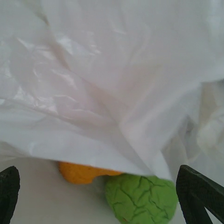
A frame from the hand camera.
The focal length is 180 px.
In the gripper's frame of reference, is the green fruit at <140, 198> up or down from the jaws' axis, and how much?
7.1 cm down
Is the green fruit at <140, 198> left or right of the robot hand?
right
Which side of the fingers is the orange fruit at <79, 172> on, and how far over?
1.6 cm to the left
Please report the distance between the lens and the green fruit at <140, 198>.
16.4 cm
